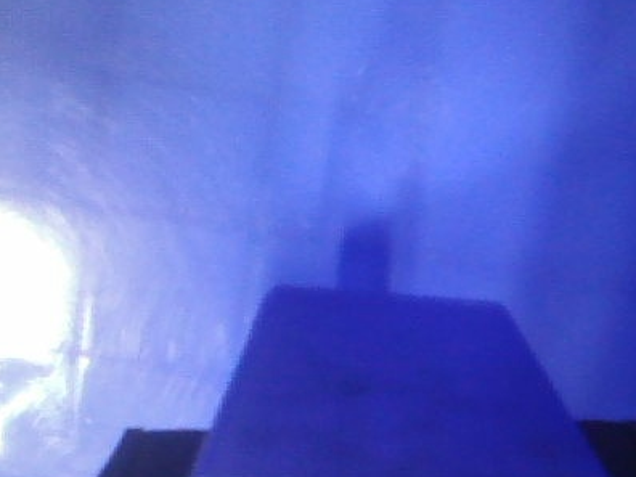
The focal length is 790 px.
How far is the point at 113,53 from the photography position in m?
0.165

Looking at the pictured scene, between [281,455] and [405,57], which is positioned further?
[405,57]

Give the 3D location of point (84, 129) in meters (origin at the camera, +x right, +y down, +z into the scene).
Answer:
(-0.047, -0.022, 0.167)

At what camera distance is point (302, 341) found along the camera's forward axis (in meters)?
0.107

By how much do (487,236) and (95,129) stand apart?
0.084 metres

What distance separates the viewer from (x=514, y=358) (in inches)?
4.04

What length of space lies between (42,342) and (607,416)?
12.3cm

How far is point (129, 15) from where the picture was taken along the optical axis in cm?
16.4

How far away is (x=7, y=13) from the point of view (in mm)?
164

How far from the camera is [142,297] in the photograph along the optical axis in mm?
171

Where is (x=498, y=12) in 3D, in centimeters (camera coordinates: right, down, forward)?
(3.7, -4.6, 16.1)

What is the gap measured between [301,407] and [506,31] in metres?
0.103

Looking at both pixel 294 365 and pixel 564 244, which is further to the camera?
pixel 564 244

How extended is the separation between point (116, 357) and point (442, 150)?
8.2 cm

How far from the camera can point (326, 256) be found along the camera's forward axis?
16.9 cm

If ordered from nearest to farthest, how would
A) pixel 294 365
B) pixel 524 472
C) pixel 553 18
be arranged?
pixel 524 472, pixel 294 365, pixel 553 18

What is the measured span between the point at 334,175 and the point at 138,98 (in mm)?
42

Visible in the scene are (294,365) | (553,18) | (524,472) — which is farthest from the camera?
(553,18)

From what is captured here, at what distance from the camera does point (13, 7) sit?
164 mm

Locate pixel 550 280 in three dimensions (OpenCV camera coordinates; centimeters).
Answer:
(5.0, 0.9, 16.9)

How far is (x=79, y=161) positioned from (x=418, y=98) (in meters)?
0.070

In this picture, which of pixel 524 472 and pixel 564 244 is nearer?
pixel 524 472

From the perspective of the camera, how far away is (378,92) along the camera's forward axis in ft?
0.538
